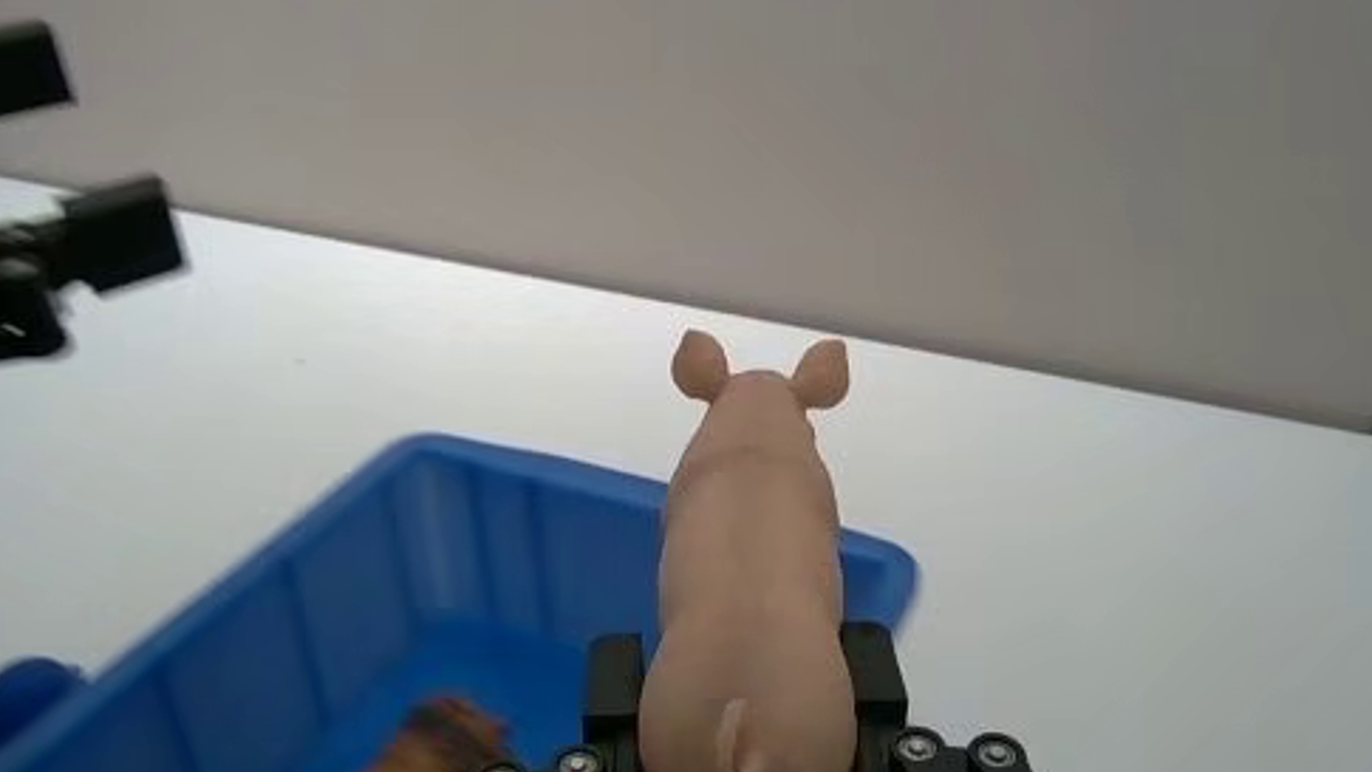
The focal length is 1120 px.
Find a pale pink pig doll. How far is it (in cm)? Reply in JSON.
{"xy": [748, 722], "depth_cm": 14.2}
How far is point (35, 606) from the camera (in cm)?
41.7
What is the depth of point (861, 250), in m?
0.575
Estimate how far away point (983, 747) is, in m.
0.141
